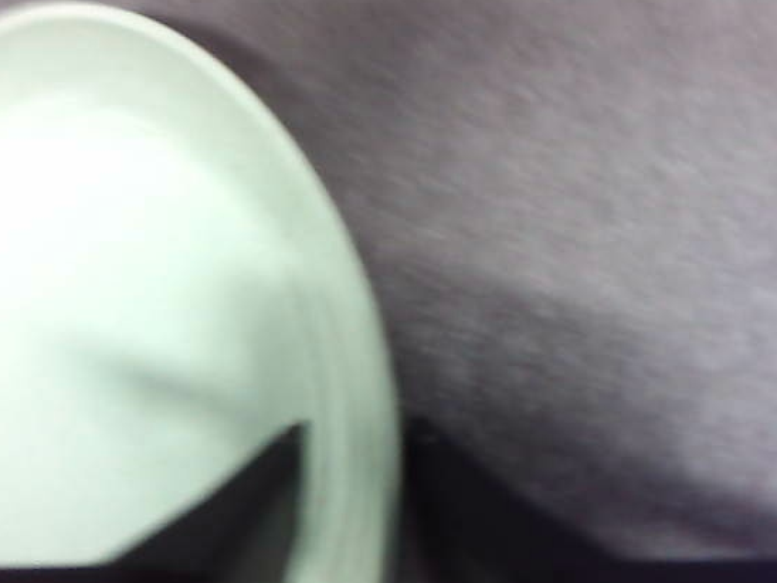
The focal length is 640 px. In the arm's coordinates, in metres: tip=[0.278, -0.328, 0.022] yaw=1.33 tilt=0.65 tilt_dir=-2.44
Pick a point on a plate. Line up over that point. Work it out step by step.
Plate: pixel (108, 251)
Spot straight below the gripper: (358, 440)
Error right in the image ≈ -0.065 m
Error up in the image ≈ 0.042 m
Image right, in the arm's axes = (cos(yaw), sin(yaw)) = (cos(1.33), sin(1.33)) = (0.238, 0.971)
Image up, in the arm's axes = (-sin(yaw), cos(yaw)) = (-0.971, 0.238)
Move = error right · image right + error up · image up = -0.065 · (0.238, 0.971) + 0.042 · (-0.971, 0.238) = (-0.056, -0.053) m
Target = tip + move = (0.278, -0.328) + (-0.056, -0.053) = (0.222, -0.381) m
Length of the move = √((-0.056)² + (-0.053)²) = 0.077 m
Lined up to begin with (within 0.02 m)? 0.077 ≥ 0.02, so no
